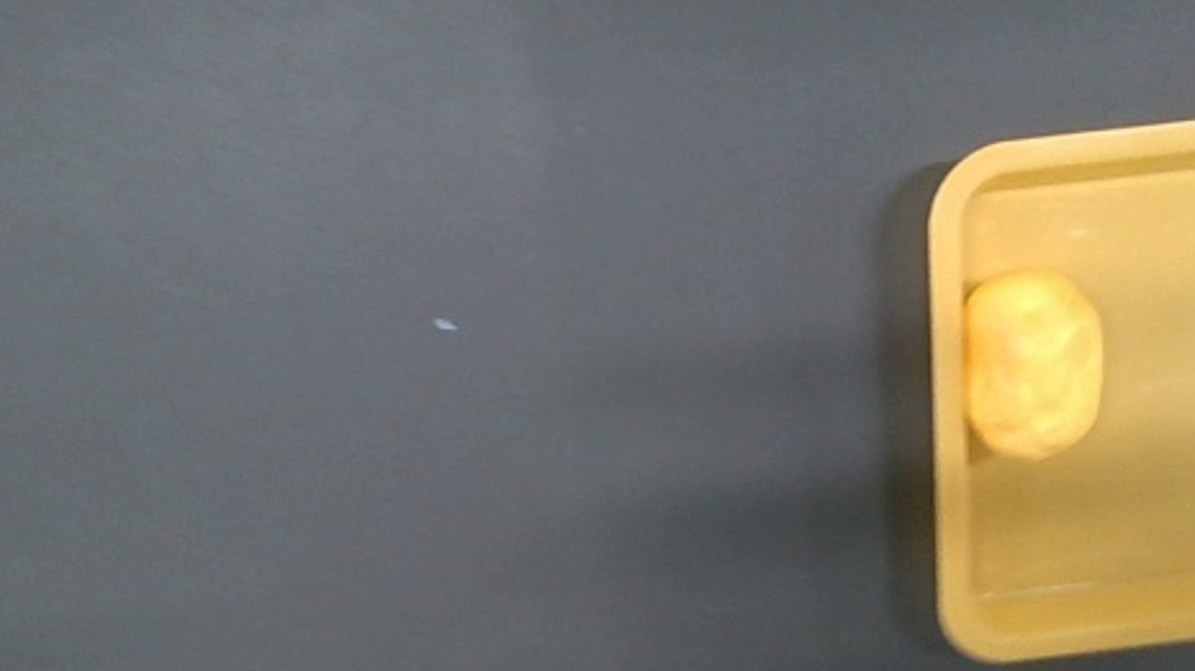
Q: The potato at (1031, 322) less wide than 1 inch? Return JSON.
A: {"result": false}
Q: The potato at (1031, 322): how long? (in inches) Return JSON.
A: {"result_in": 3.5}
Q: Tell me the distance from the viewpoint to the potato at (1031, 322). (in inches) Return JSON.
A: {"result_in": 18.2}
